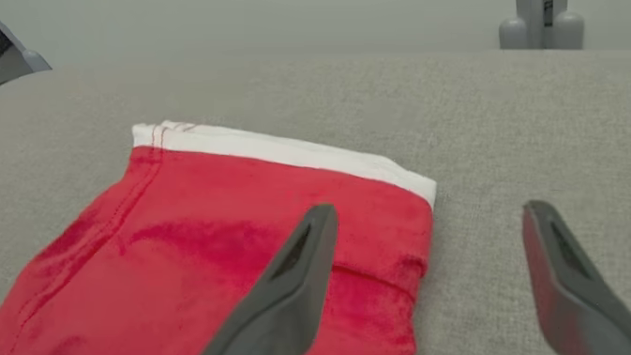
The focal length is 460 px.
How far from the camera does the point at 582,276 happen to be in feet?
0.258

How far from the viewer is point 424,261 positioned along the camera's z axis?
204mm

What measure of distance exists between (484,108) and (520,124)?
0.101 feet

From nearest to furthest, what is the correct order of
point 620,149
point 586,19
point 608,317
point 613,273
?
1. point 608,317
2. point 613,273
3. point 620,149
4. point 586,19

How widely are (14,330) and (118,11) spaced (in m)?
0.787

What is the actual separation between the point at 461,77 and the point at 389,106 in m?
0.060

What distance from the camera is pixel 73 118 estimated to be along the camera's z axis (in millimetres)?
494

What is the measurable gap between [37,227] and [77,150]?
0.088m

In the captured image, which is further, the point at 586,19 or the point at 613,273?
the point at 586,19

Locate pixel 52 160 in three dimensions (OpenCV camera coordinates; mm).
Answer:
(-217, -15, 445)

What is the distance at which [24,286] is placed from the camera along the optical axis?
214 millimetres

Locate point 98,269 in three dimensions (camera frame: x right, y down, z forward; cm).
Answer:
(-8.9, 3.9, 21.8)

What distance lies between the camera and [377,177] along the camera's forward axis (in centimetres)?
23.2

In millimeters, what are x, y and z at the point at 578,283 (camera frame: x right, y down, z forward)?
(48, 20, 77)

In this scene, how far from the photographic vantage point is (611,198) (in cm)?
20.8

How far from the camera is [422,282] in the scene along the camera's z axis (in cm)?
21.8

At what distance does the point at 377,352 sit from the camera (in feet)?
0.604

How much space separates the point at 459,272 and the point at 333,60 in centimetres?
25.4

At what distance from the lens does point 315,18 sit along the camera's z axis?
0.714 m

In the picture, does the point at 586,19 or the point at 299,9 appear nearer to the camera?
the point at 586,19

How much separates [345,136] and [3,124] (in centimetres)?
39.8

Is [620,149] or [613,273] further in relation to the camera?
[620,149]

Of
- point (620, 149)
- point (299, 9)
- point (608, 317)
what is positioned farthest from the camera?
point (299, 9)
